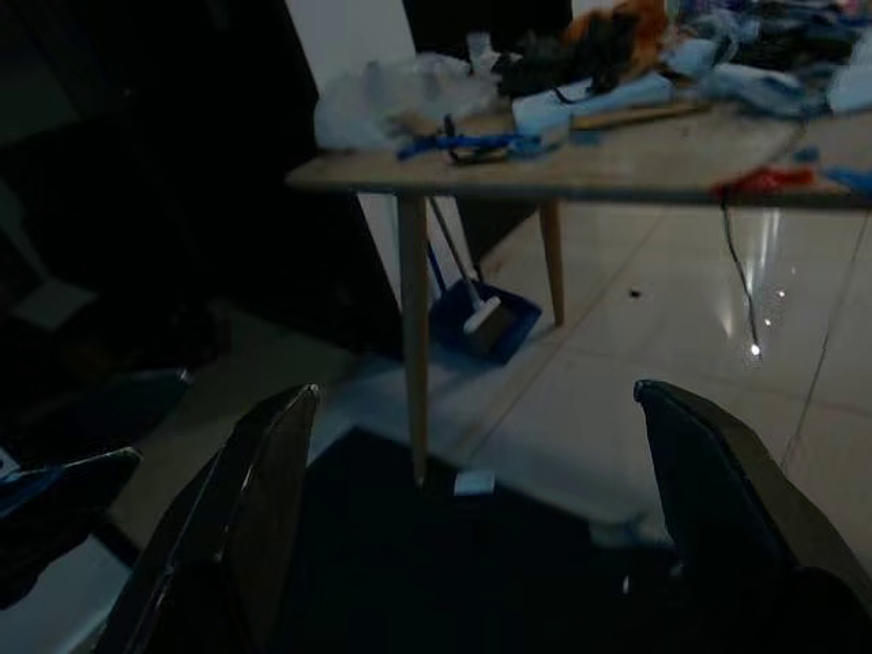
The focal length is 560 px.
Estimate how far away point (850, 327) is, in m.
1.23
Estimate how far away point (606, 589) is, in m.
0.89
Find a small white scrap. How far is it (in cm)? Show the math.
Pixel: (476, 481)
Edges: (454, 483), (495, 483)
Apparent size = 495 - 454 = 41 px
Actual size: about 8.7 cm
Depth = focal length * actual size / apparent size = 560 * 8.7 / 41 = 118.8 cm
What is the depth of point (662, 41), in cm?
81.3
